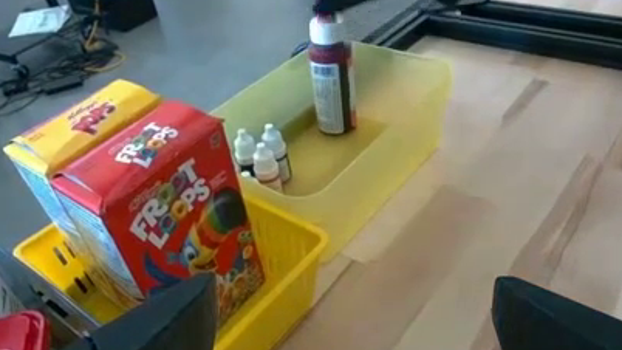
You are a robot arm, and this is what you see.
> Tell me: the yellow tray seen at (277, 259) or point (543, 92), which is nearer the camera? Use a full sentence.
Of the yellow tray seen at (277, 259) and point (543, 92), the one in front from the camera's view is the yellow tray seen at (277, 259).
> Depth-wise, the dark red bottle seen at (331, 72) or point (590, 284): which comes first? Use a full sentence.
The dark red bottle seen at (331, 72) and point (590, 284) differ in depth, and the closer of them is point (590, 284).
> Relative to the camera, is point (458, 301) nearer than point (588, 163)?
yes
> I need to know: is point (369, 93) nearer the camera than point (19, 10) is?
yes
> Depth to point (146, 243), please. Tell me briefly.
Point (146, 243) appears at a camera distance of 0.226 m.
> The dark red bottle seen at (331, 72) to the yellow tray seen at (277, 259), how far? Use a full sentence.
The straight-line distance between the dark red bottle seen at (331, 72) and the yellow tray seen at (277, 259) is 0.170 m.
